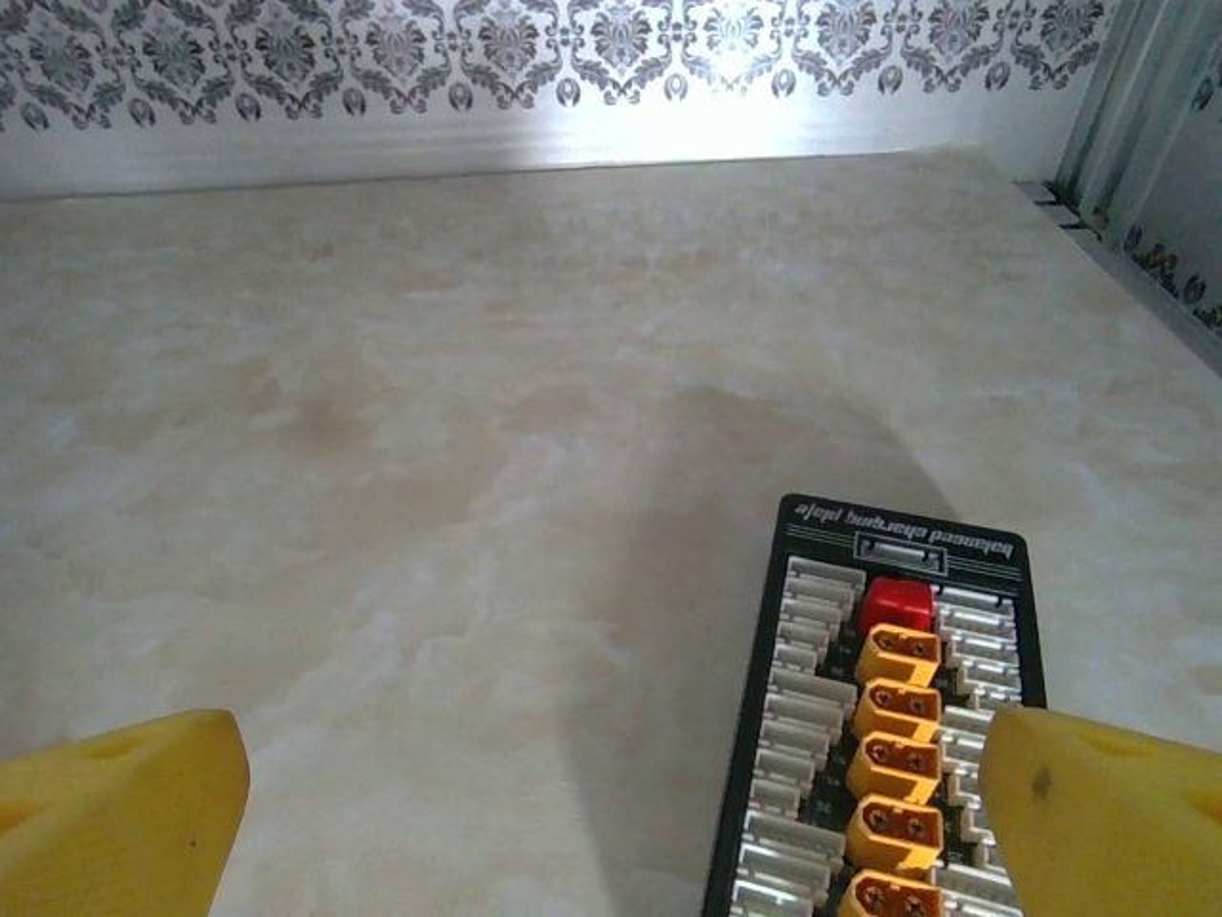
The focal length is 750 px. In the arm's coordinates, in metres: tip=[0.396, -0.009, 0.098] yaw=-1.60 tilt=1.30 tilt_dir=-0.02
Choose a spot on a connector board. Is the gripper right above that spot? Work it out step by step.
Connector board: pixel (902, 574)
Going straight down, the gripper lands: below the image
Gap right in the image: about 0.073 m
Gap up in the image: about 0.082 m
Image right, in the arm's axes = (cos(yaw), sin(yaw)) = (cos(-1.60), sin(-1.60)) = (-0.029, -1.000)
Image up, in the arm's axes = (-sin(yaw), cos(yaw)) = (1.000, -0.029)
Move = gap right * image right + gap up * image up = 0.073 * (-0.029, -1.000) + 0.082 * (1.000, -0.029) = (0.080, -0.075) m
Goal = tip + move = (0.396, -0.009) + (0.080, -0.075) = (0.476, -0.084) m
Length of the move = sqrt(0.080^2 + (-0.075)^2) = 0.110 m
Lined up (within 0.02 m)? 0.110 >= 0.02, so no
